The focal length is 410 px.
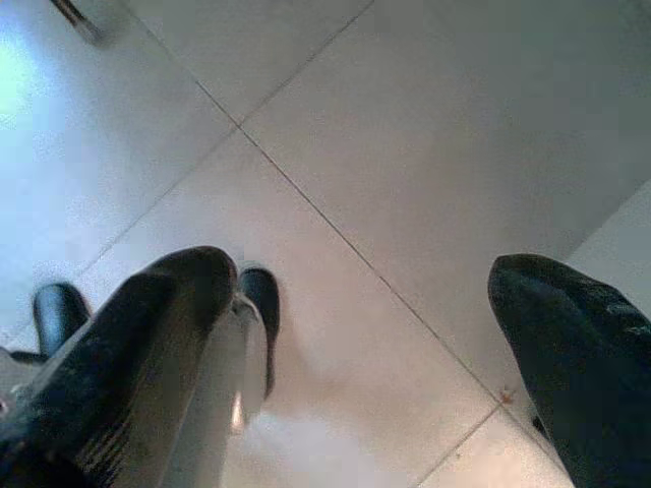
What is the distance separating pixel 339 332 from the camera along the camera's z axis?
23.66 inches

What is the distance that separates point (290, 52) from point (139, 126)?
0.24 meters

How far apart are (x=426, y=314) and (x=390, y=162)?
0.732 feet

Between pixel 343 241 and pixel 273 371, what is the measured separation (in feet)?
0.70

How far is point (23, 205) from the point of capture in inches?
23.18

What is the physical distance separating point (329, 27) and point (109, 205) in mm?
405

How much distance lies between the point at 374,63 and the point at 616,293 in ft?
1.90

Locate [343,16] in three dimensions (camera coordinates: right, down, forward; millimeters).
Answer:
(25, -319, 589)

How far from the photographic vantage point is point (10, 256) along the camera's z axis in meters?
0.59

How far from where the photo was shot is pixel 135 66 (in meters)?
0.58

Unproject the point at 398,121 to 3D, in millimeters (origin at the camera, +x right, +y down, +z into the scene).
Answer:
(103, -169, 590)

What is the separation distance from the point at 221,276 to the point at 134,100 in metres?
0.59

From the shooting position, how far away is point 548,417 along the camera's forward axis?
0.08 m

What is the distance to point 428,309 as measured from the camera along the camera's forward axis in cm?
58.5

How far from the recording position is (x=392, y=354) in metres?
0.60

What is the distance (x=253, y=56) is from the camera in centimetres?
58.2

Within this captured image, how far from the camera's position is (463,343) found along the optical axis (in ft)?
1.92

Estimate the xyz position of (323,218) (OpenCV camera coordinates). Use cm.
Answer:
(-0.3, -3.1, 59.7)
